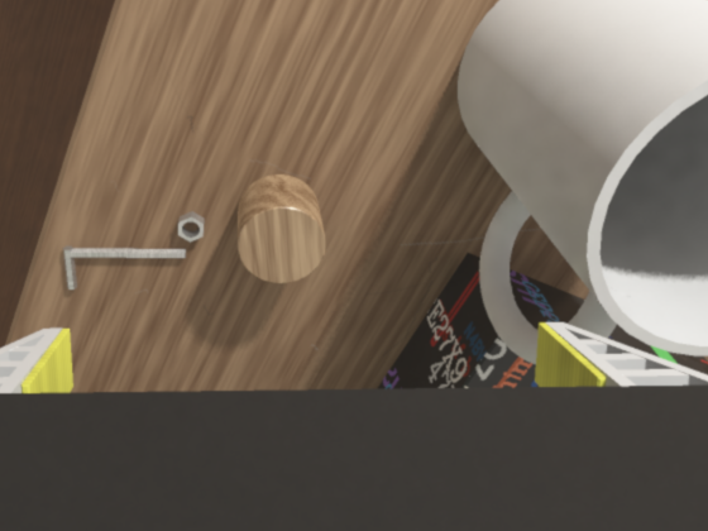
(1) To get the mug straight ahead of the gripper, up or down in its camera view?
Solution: up
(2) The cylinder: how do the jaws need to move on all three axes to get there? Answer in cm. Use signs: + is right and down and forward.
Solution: (-0.3, -0.9, 9.0)
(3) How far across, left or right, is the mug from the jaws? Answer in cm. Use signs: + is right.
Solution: 6.6
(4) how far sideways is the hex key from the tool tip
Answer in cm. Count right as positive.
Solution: -6.8
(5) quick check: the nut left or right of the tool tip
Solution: left
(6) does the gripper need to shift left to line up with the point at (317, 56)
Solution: No.
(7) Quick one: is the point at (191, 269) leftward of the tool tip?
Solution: Yes.
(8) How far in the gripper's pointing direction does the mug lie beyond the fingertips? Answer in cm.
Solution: 1.5
